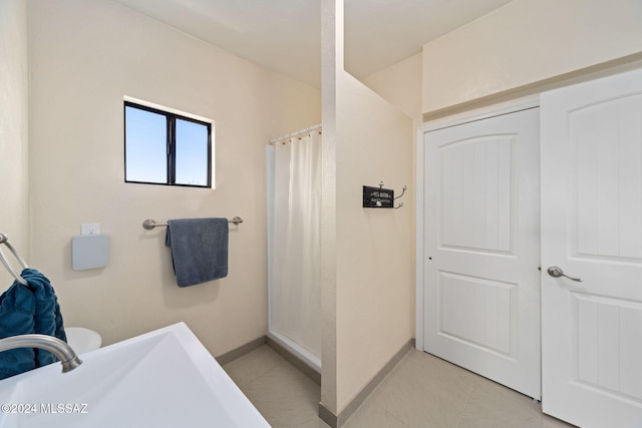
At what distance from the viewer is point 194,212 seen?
181cm

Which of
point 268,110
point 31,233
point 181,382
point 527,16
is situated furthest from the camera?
point 268,110

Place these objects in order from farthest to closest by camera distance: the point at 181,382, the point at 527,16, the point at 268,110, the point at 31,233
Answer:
the point at 268,110, the point at 527,16, the point at 31,233, the point at 181,382

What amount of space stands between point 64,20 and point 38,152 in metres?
0.78

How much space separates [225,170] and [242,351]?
5.18 feet

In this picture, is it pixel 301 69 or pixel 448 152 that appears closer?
pixel 448 152

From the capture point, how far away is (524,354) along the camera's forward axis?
162 cm

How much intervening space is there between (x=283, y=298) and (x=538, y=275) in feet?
6.30

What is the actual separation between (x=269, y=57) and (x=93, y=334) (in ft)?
7.68

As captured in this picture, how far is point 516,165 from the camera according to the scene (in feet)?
5.41

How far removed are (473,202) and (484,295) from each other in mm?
712

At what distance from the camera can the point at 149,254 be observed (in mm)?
1631

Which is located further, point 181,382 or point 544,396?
point 544,396

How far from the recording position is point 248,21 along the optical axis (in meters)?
1.71

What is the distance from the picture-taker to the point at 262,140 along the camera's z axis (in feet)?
7.17

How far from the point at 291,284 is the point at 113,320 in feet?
3.96

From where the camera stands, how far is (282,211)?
2.12 m

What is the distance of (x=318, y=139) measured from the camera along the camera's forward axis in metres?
1.80

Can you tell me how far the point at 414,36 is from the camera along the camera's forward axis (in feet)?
6.29

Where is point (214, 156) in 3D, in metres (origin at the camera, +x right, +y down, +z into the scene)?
(-0.87, -0.47, 1.90)

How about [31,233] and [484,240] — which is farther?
[484,240]

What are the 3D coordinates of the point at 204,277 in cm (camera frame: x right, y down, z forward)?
(-88, 48, 176)

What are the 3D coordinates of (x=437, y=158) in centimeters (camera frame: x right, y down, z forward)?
(100, -47, 200)
